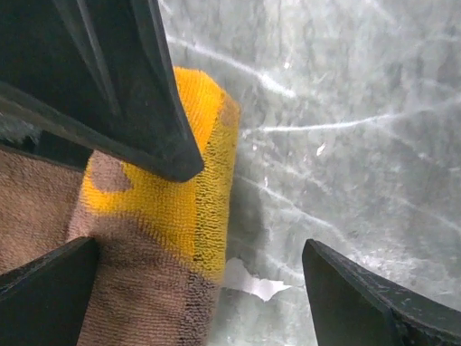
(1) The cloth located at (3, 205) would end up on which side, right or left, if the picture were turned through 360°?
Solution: Left
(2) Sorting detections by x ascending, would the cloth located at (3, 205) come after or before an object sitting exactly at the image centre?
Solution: Before
